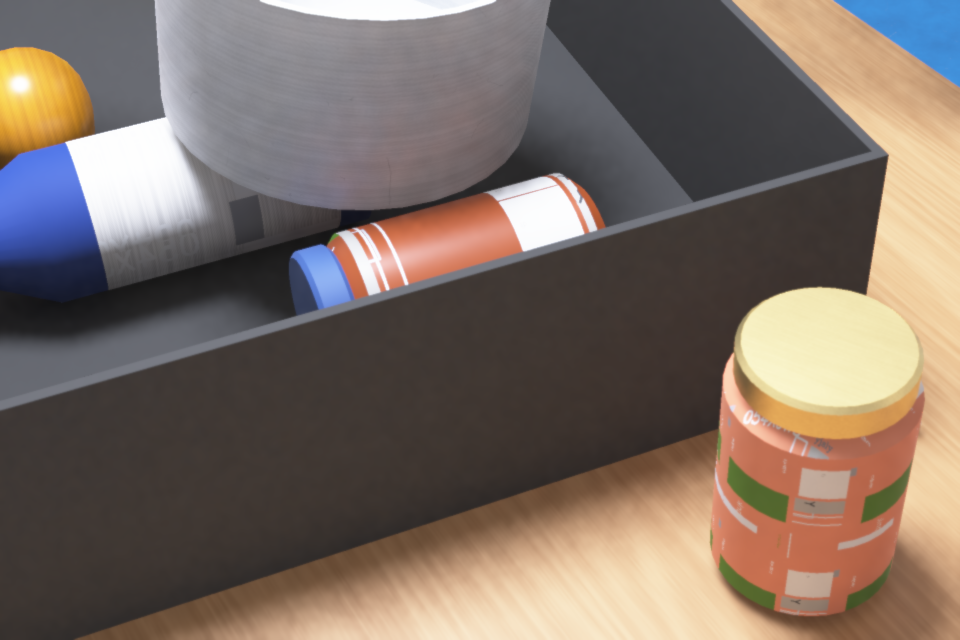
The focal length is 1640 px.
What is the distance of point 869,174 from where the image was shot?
61.7 centimetres

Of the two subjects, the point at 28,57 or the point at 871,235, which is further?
the point at 28,57

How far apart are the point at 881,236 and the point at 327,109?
279 millimetres

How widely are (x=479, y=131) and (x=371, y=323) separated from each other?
0.469ft

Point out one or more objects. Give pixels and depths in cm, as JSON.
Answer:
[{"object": "jar", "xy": [815, 450], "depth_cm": 54.3}]

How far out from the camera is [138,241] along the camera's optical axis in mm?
711

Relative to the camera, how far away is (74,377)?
711 millimetres

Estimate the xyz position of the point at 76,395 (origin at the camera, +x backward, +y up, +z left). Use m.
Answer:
(-0.538, -0.025, 0.132)

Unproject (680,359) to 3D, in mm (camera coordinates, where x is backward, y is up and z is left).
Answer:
(-642, -15, -78)

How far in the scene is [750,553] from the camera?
23.19 inches

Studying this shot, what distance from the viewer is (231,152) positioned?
2.218 feet

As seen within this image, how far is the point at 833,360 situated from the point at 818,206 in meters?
0.089

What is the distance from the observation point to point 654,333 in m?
0.626

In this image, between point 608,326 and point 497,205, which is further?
point 497,205

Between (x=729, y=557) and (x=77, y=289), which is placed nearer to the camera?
(x=729, y=557)

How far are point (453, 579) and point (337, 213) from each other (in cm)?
19.8

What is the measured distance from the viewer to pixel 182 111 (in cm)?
68.8

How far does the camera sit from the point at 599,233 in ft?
1.922
